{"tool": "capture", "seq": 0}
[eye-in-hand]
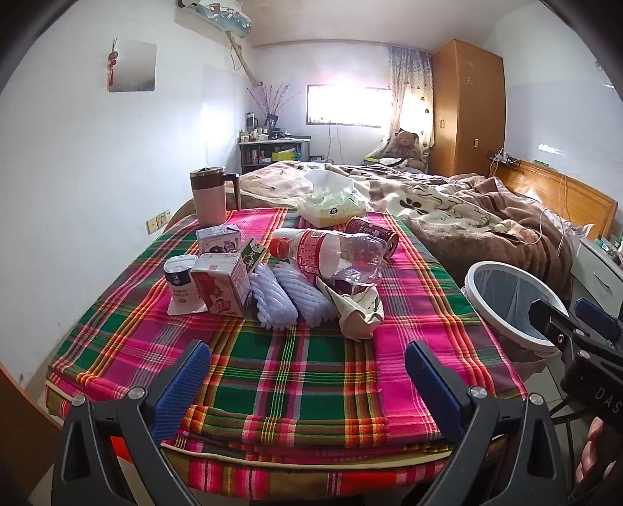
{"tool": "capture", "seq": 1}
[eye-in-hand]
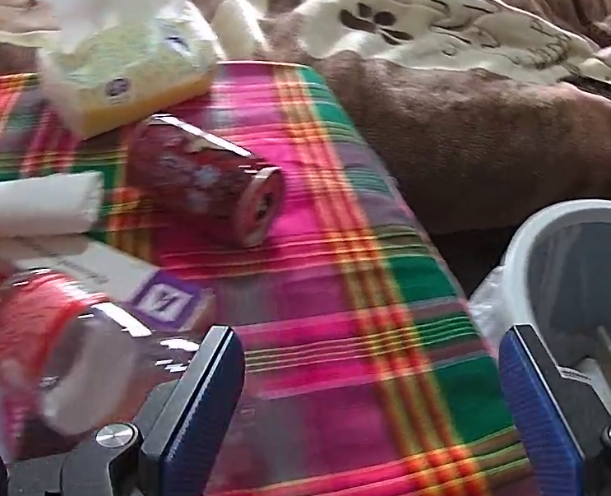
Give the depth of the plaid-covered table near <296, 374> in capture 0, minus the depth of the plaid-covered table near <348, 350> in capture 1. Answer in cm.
-3.4
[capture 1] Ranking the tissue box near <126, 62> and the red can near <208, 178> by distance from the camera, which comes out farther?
tissue box
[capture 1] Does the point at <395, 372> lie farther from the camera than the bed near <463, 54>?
no
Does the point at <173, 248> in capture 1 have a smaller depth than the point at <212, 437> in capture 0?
no
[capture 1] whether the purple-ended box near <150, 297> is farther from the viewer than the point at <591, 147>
no
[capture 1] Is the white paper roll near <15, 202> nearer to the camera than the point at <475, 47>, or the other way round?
white paper roll near <15, 202>
